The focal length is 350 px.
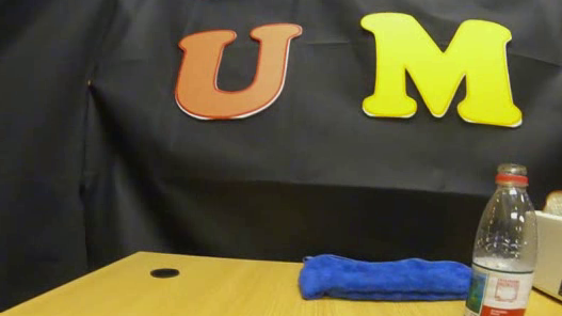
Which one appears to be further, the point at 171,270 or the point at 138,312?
the point at 171,270

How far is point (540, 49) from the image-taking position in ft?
1.983

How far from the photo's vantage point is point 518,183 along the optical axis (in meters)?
0.235

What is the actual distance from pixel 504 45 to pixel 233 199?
2.414 feet

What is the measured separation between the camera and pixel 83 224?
758 millimetres

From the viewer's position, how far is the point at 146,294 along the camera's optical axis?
0.428 m

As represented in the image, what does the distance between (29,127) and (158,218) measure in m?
0.429

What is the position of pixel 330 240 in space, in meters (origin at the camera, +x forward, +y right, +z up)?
(0.648, 0.097, -0.184)

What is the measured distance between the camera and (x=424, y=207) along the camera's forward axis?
61.2cm

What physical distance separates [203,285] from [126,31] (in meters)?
0.844

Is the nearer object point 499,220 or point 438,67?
point 499,220

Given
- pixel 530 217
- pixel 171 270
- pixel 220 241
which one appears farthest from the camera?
pixel 220 241

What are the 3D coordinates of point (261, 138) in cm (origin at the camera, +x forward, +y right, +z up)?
(72.0, -4.0, 4.8)

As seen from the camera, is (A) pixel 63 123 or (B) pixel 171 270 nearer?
(B) pixel 171 270

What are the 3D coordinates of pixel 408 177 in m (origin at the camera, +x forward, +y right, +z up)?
(0.628, 0.246, -0.035)

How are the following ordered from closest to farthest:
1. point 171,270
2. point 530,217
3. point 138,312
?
point 530,217, point 138,312, point 171,270

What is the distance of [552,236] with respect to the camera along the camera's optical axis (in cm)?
43.2

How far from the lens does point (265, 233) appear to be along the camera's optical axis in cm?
68.0

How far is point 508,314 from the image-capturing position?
0.662 feet

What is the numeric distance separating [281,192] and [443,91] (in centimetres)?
41.5

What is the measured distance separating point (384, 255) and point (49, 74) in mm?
946

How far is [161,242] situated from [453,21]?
901mm

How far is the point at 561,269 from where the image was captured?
1.273ft
